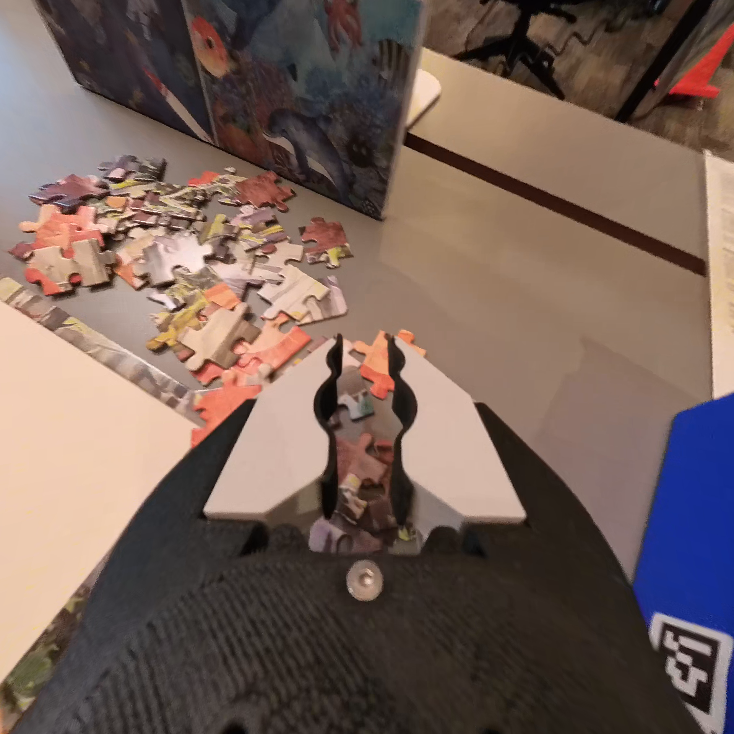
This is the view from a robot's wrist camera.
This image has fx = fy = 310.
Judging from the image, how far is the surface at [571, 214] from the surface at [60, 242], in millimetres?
Around 370 mm
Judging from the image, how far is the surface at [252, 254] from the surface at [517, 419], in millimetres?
Around 199 mm
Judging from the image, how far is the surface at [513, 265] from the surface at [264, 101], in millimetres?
Around 207 mm
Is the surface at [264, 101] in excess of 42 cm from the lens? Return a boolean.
False
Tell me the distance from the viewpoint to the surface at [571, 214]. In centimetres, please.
Around 25.6 cm
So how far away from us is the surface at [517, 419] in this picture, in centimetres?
Around 17.7 cm
